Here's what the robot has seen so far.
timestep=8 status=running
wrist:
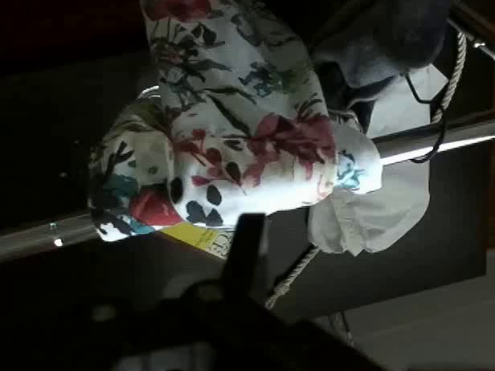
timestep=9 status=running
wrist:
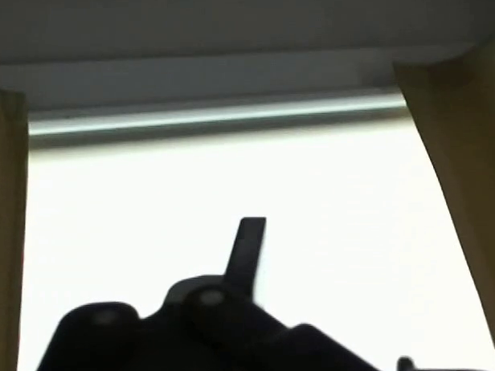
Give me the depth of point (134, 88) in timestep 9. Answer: 140.4cm
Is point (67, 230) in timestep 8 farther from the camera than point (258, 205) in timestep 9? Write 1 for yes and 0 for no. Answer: 0
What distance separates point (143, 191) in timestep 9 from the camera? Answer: 130.9cm
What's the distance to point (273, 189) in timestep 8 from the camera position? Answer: 42.1cm
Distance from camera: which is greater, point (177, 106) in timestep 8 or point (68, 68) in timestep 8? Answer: Point (68, 68) in timestep 8
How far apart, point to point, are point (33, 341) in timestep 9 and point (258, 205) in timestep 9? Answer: 51.3cm
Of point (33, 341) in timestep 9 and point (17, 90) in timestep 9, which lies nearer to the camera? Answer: Point (33, 341) in timestep 9
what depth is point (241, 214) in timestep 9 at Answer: 131.4cm
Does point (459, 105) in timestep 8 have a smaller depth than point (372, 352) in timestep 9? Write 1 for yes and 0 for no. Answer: 1
